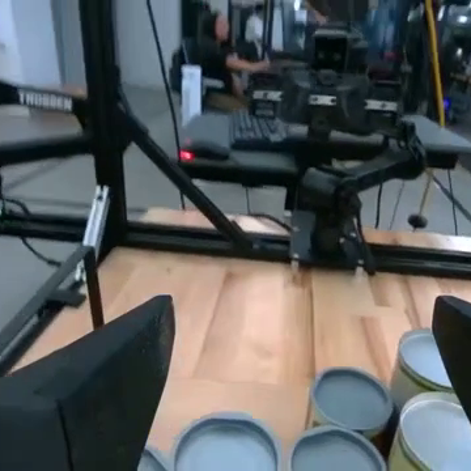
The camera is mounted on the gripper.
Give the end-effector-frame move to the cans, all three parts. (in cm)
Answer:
5.3 cm right / 17.6 cm down / 16.8 cm forward
